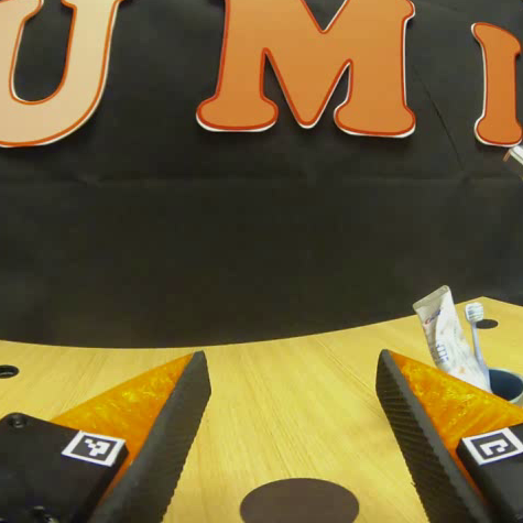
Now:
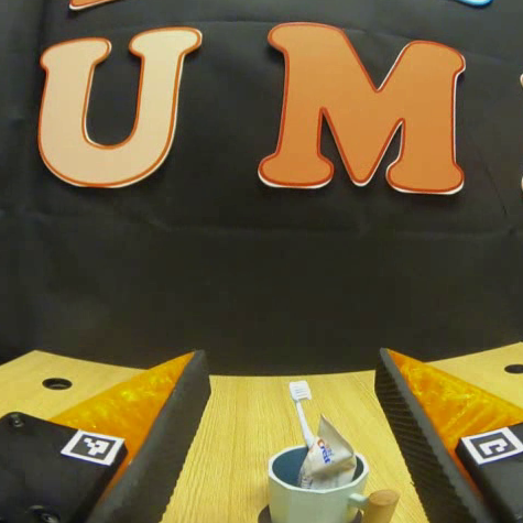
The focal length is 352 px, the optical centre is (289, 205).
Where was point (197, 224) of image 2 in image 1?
[132, 178]
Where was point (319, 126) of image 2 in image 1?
[262, 66]
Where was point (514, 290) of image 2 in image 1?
[474, 241]
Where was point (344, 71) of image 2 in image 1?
[288, 12]
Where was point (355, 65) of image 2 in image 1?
[299, 7]
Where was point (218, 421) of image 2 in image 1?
hidden
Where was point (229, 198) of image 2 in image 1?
[165, 148]
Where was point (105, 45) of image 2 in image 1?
[37, 0]
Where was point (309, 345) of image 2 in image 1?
[264, 307]
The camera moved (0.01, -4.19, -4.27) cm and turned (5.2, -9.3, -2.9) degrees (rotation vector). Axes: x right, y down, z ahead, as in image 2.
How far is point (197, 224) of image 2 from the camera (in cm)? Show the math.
Match in image 1: (132, 178)
Lens distortion: too large to triangulate
Estimated depth ≈ 54.5 cm
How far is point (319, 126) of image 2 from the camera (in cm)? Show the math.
Match in image 1: (262, 66)
Lens distortion: too large to triangulate
Estimated depth ≈ 55.5 cm
